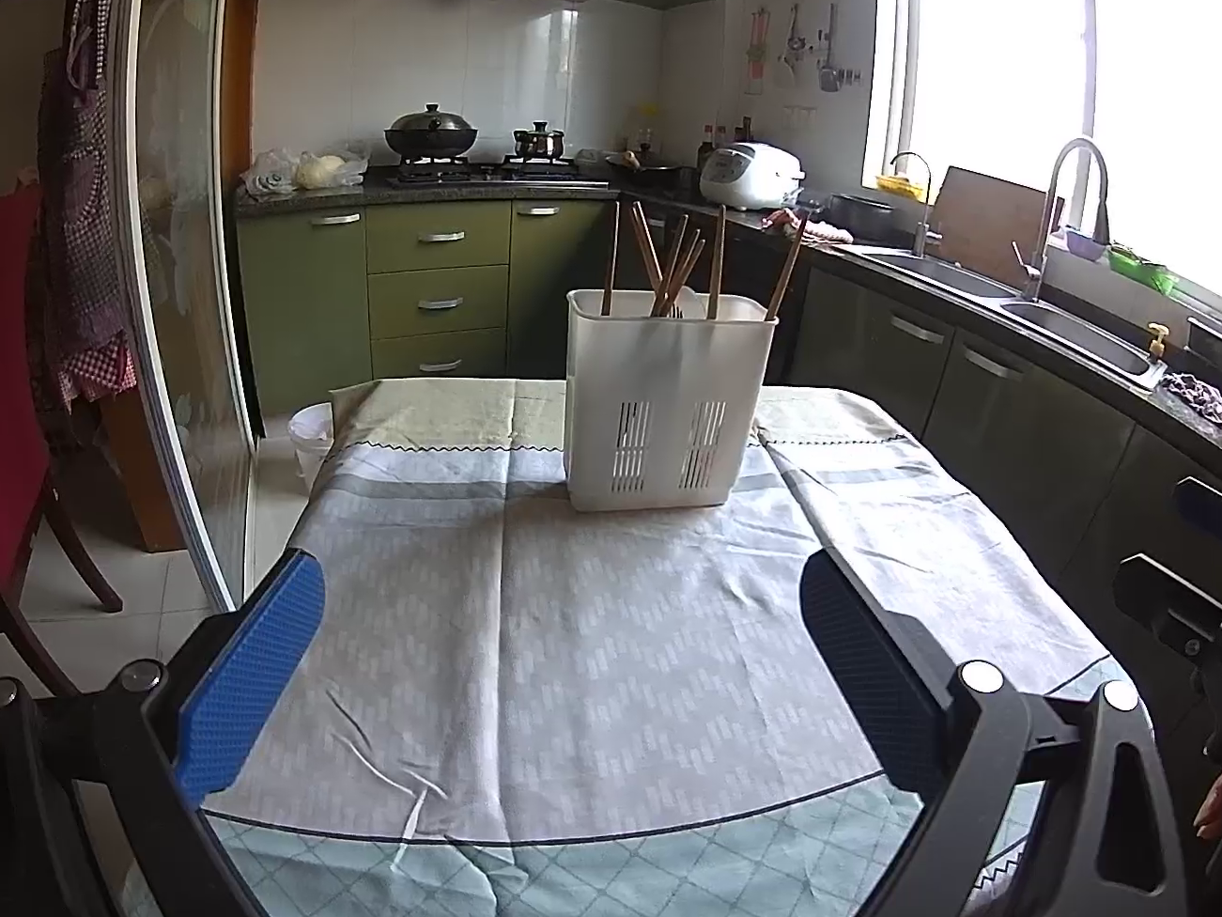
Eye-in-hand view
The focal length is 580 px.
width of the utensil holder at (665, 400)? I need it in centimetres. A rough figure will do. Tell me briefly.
Around 14 cm, I'd say.

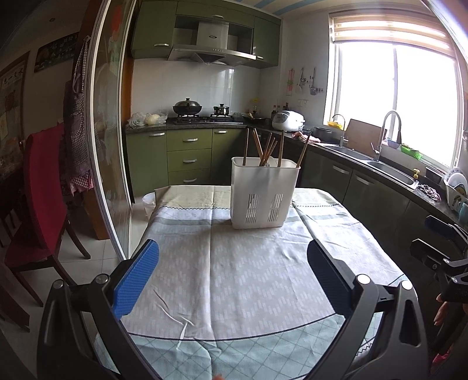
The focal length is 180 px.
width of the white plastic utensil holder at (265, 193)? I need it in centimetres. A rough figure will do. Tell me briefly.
Around 14 cm, I'd say.

